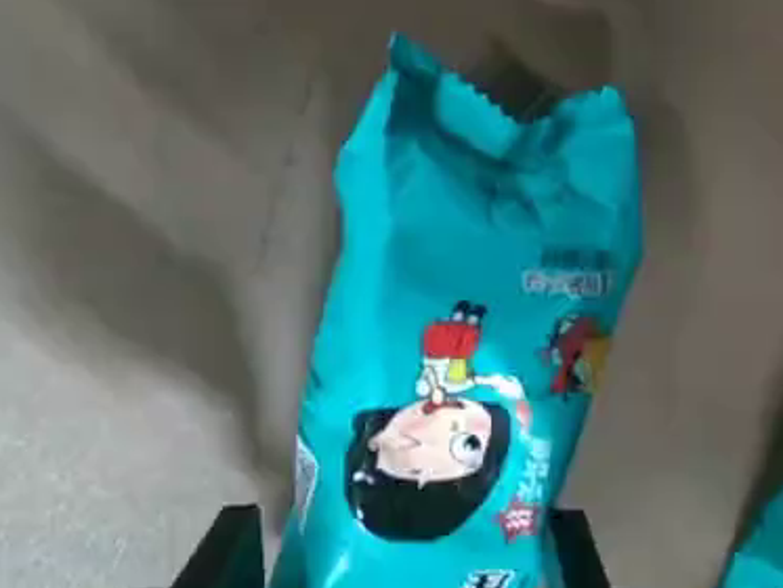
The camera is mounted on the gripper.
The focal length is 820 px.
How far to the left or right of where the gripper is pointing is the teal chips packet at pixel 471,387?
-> Right: 12 mm
